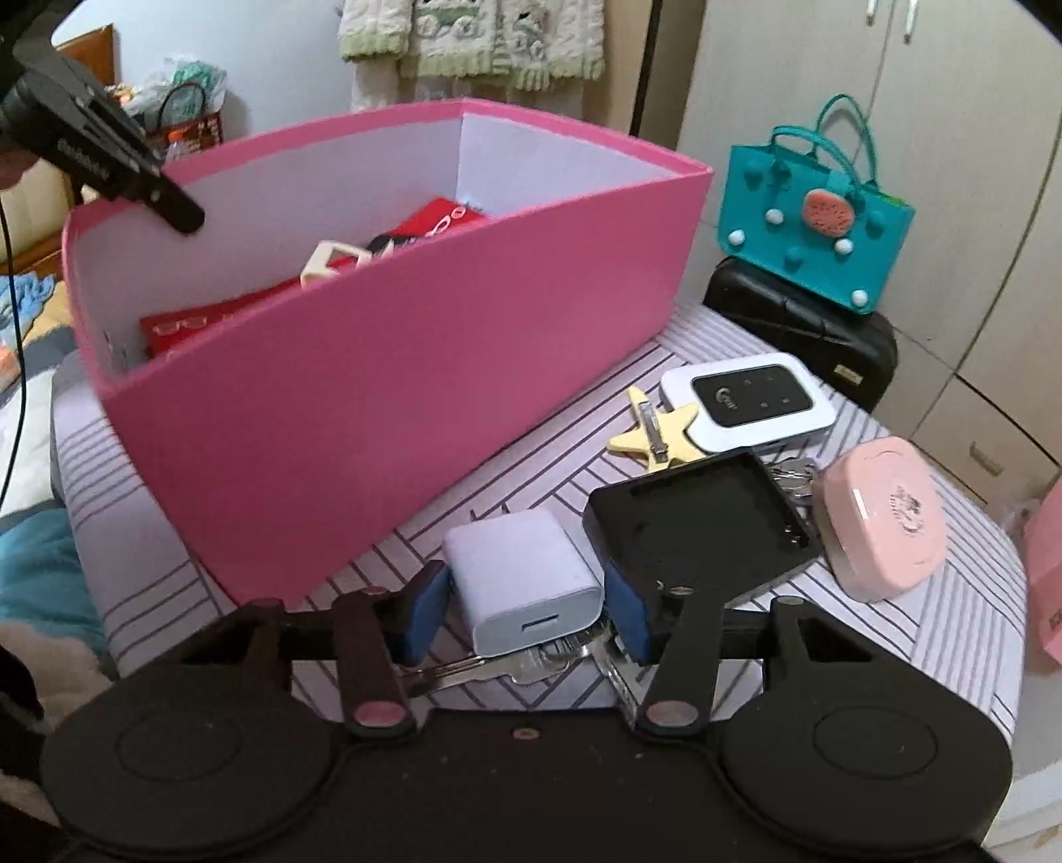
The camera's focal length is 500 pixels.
If you stuck a marker halfway between the white charger block seen at <522, 577> and the white router, which side of the marker would the white router be on, left or right? Answer in JSON. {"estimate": "right"}
A robot must reject the incorrect claim about distance to the camera. Which does it reject: the yellow star clip is nearer or the white charger block seen at <522, 577> is nearer? Answer in JSON. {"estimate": "the yellow star clip is nearer"}
Gust hitting the pink case seen at <885, 524> on its outward-facing side: would it move right or left in the photo? Answer in JSON. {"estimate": "left"}
